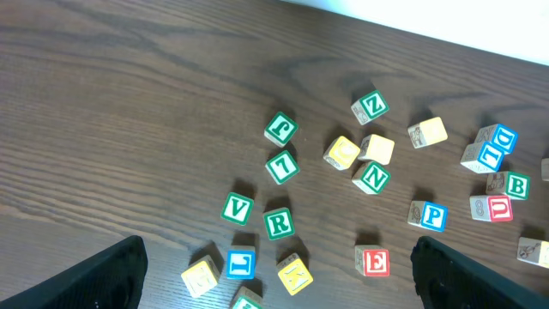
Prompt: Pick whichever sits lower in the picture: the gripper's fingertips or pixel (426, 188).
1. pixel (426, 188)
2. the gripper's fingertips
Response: 2.

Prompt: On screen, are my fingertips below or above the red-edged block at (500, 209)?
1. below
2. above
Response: 1.

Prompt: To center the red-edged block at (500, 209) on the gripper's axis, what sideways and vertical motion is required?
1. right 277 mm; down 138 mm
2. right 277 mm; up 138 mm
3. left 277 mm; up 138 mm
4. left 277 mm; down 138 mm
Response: 1.

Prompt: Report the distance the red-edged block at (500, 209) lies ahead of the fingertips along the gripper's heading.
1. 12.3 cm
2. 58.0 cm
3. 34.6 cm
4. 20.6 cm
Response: 4.

